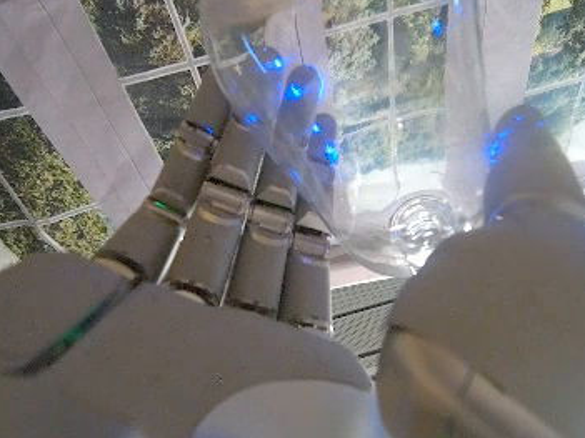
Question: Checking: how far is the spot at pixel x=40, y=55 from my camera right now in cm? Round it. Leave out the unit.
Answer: 56

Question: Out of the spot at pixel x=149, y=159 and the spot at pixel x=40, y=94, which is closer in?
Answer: spot at pixel x=40, y=94

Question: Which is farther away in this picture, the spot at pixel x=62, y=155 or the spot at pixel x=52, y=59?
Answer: spot at pixel x=62, y=155

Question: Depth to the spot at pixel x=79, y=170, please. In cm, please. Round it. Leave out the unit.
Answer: 69

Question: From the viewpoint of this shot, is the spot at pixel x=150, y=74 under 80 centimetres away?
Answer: yes

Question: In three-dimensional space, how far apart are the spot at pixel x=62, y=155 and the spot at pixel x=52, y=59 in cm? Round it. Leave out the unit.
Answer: 16

